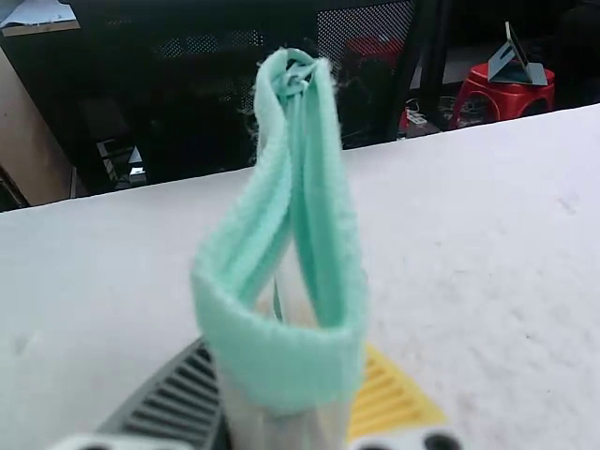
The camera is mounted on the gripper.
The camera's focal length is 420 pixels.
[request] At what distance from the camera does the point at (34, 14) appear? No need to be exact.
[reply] 122 cm.
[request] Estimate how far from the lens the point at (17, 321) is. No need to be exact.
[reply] 35 cm.
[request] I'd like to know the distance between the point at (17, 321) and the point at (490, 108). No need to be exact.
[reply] 160 cm.
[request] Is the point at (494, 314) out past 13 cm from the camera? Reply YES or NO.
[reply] YES.
